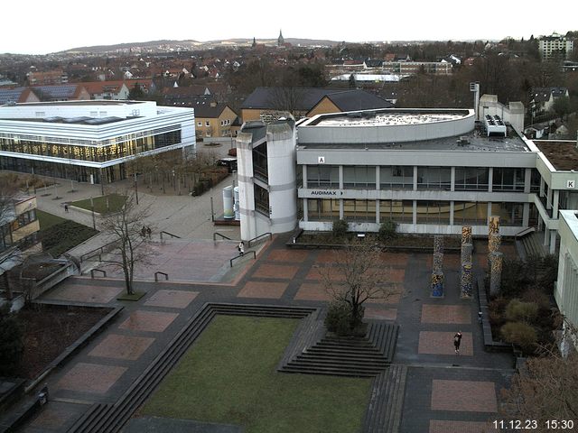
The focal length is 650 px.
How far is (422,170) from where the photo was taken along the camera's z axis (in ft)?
128

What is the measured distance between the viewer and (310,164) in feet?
132

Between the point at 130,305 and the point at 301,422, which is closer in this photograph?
the point at 301,422

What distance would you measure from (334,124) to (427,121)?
6713 millimetres

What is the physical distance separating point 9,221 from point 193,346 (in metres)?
14.2

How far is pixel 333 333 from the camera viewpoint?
1046 inches

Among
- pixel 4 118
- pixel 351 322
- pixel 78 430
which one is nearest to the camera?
pixel 78 430

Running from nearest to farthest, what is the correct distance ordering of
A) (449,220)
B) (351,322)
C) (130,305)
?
(351,322)
(130,305)
(449,220)

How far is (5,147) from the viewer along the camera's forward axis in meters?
71.8

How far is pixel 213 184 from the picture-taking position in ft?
197

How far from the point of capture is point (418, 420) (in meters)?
21.0

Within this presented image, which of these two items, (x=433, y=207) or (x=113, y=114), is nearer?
(x=433, y=207)

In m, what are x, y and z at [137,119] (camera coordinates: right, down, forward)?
(-15.85, -10.17, 67.88)

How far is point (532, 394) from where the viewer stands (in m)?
15.1

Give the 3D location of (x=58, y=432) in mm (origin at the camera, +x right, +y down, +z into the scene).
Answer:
(-7704, 7221, 21625)

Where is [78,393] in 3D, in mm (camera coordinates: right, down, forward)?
(-7773, 6541, 23875)

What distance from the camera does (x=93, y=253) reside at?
4125cm

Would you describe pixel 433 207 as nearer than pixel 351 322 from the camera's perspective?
No

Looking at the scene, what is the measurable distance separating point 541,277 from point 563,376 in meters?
16.6

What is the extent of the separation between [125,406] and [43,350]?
625 centimetres

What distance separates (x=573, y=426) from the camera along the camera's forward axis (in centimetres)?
1356

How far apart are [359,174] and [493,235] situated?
37.9ft

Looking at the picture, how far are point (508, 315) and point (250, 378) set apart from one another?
10.8 meters
